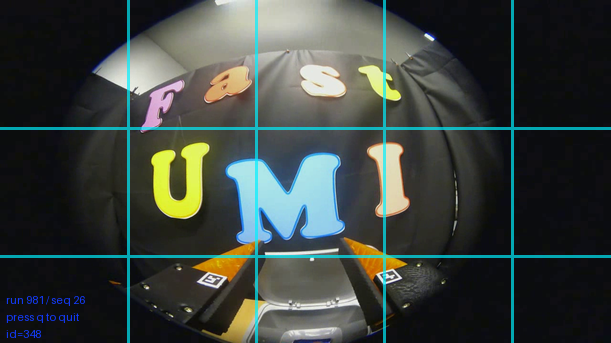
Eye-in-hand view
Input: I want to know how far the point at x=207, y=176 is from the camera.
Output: Somewhere near 16.7 inches.
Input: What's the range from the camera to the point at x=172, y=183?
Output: That's 15.5 inches.
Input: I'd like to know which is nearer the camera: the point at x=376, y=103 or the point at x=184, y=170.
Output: Should be the point at x=184, y=170.
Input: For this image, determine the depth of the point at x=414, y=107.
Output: That's 20.9 inches.
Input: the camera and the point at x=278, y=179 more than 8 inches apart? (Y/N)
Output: Y.
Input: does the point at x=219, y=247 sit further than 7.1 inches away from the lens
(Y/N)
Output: Y.
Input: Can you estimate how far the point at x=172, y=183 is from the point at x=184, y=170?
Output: Around 3.1 inches, point to point.
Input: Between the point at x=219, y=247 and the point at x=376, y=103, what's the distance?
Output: Roughly 33.8 inches.
